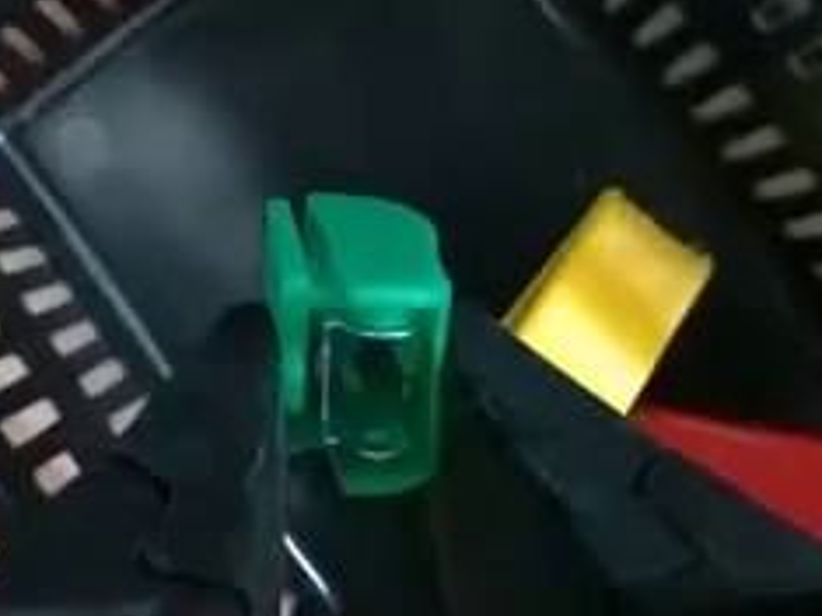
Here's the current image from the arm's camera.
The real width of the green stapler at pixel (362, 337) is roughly 1.4 centimeters.
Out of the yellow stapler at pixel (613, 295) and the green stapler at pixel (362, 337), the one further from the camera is the yellow stapler.
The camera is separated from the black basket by 15.6 centimeters.
